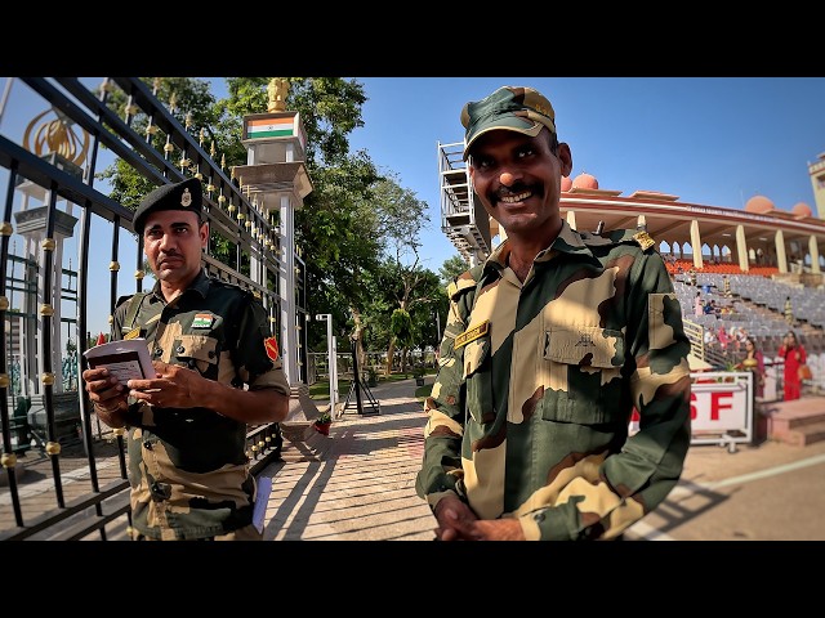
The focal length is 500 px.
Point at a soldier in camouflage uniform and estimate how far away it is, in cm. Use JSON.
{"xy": [552, 357], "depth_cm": 105.3}
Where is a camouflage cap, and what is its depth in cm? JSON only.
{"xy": [507, 113], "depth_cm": 104.2}
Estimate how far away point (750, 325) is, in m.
1.418
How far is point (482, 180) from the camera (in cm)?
110.0
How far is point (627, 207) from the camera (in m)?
1.475
